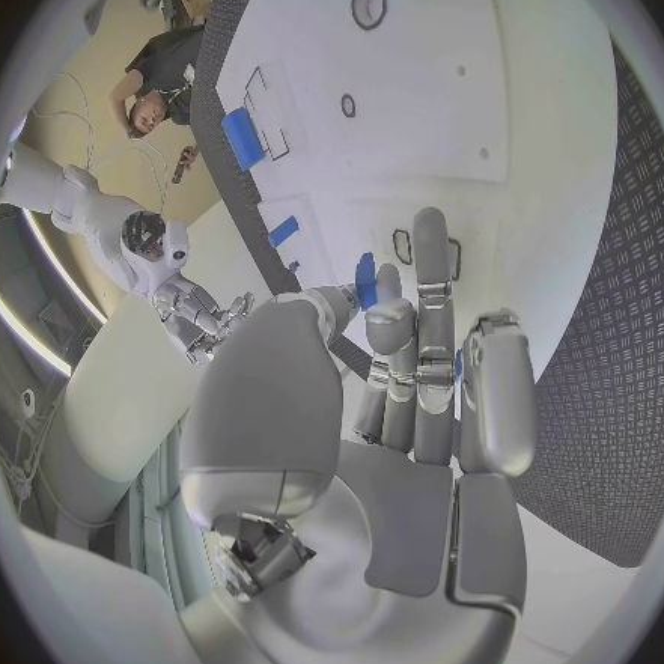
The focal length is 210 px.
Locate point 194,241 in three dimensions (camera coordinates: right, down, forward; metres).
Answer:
(-0.941, -0.484, 1.173)

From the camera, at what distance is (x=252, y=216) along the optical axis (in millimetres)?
408

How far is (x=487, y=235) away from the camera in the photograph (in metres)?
0.08

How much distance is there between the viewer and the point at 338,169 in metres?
0.14

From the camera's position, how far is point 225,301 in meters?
1.47

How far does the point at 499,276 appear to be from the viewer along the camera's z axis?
92mm

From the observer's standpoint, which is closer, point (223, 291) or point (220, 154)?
point (220, 154)

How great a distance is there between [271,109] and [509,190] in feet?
0.58

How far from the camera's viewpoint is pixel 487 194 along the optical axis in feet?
0.24

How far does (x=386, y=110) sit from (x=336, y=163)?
0.199 feet

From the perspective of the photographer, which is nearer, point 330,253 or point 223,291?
point 330,253

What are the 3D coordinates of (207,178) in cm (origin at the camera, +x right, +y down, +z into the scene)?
(-83.5, -79.7, 106.3)

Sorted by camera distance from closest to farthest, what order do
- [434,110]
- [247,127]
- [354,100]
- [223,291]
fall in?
[434,110] → [354,100] → [247,127] → [223,291]

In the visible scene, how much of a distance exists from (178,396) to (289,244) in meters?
1.50

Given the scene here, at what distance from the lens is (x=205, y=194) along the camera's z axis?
1114 mm

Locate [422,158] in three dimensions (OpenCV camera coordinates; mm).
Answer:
(46, -73, 86)

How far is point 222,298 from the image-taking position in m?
1.44

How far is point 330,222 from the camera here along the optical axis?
0.635ft

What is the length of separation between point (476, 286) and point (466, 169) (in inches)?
2.31

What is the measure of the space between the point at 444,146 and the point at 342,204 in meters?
0.10

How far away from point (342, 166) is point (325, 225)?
2.83 inches

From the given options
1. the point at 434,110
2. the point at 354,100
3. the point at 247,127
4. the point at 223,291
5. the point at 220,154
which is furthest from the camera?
the point at 223,291

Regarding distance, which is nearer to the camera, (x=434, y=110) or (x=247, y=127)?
(x=434, y=110)
